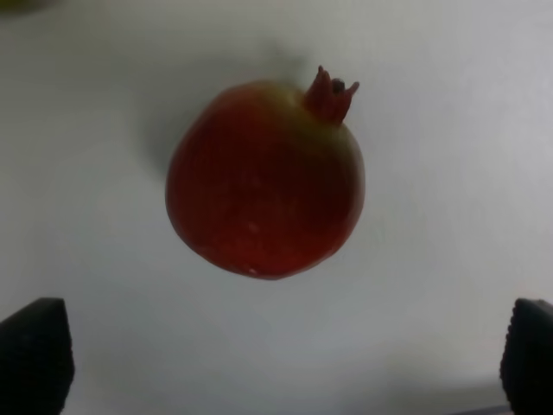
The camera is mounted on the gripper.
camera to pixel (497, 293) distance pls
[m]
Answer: 0.257 metres from the camera.
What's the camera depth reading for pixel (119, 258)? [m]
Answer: 0.263 metres, roughly.
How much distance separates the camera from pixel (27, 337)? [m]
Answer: Depth: 0.099 metres.
